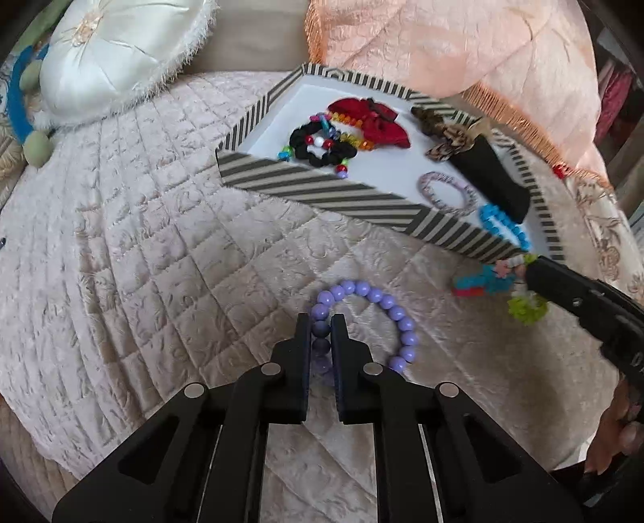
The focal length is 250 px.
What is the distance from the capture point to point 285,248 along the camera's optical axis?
0.536 feet

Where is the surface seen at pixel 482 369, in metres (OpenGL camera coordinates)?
(0.116, -0.075, -0.136)

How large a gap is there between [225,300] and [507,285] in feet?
0.581

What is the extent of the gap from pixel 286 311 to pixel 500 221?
0.765 ft

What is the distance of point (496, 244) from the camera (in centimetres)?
15.6

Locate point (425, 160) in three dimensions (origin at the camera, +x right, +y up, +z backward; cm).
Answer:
(11.4, 11.0, -23.2)

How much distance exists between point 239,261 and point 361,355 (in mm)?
100

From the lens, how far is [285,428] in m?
0.109

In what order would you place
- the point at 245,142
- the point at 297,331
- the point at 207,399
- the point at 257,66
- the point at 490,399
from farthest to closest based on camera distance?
the point at 257,66 > the point at 245,142 > the point at 490,399 > the point at 297,331 > the point at 207,399

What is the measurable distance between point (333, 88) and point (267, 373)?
34.9 centimetres

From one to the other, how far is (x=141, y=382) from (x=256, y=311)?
0.086m

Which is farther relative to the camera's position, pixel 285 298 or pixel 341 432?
pixel 285 298

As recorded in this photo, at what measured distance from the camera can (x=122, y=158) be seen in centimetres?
18.9

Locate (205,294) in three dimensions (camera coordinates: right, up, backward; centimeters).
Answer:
(-6.9, -1.9, -14.0)

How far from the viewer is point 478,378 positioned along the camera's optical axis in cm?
13.3

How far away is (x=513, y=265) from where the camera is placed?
0.392ft

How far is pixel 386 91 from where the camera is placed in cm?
26.8

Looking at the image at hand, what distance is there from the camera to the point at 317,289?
15.2 cm

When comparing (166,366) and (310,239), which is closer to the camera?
(166,366)

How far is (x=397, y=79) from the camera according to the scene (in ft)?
1.051

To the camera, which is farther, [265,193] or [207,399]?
[265,193]

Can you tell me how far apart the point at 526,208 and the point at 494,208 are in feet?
0.146

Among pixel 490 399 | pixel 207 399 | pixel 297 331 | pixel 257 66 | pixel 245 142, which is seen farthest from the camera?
pixel 257 66
